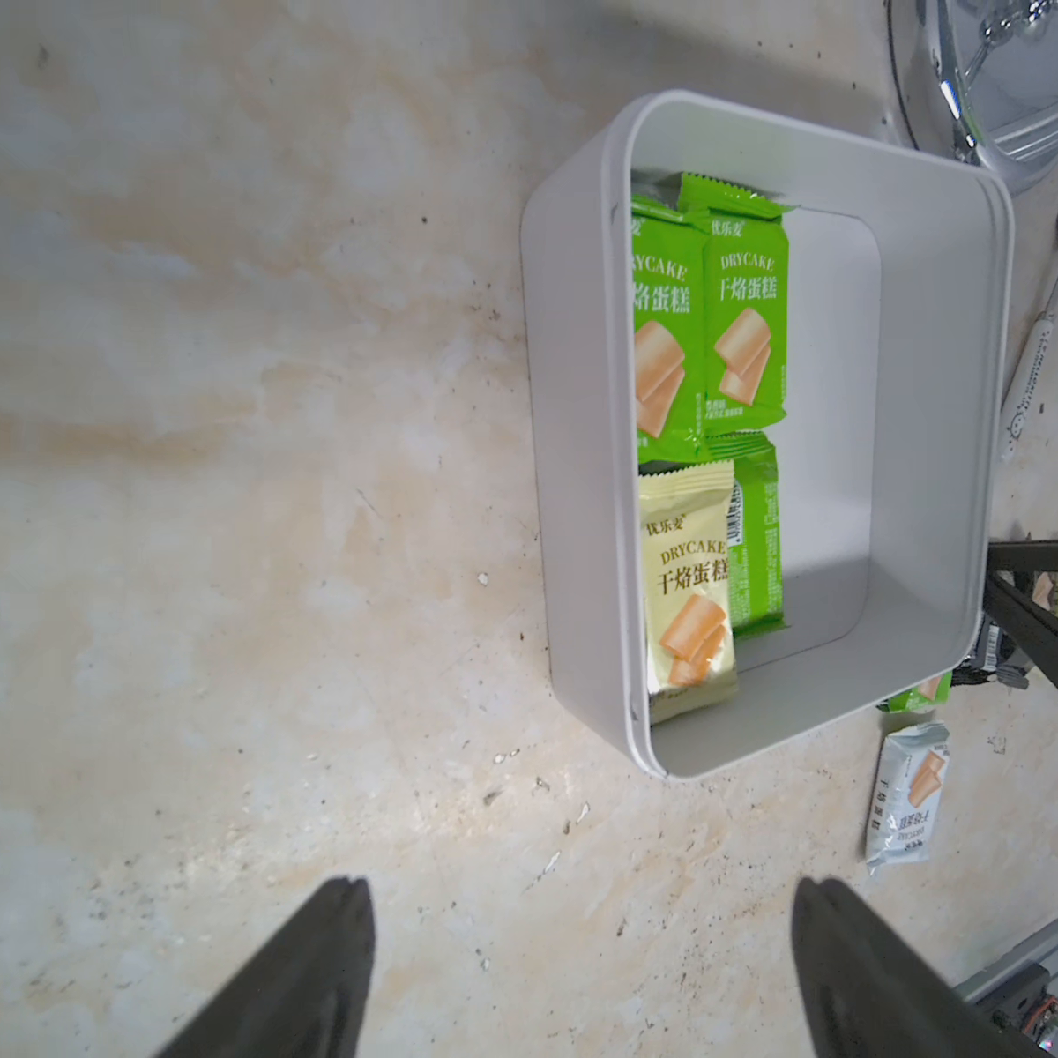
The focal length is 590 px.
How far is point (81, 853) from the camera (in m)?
0.16
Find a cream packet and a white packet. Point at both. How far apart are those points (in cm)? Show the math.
Cream packet: at (683, 497), depth: about 20.0 cm
White packet: at (912, 751), depth: about 33.3 cm
Gap in the image plane: about 19.9 cm
Depth gap = 33.3 - 20.0 = 13.3 cm
Total distance = sqrt(gap in the image plane^2 + depth gap^2) = sqrt(19.9^2 + 13.3^2) = 23.9 cm
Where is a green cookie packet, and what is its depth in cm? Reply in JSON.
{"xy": [748, 240], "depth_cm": 20.8}
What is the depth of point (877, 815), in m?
0.34
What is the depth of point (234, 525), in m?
0.17
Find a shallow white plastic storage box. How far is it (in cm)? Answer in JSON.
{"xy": [901, 218], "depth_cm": 23.8}
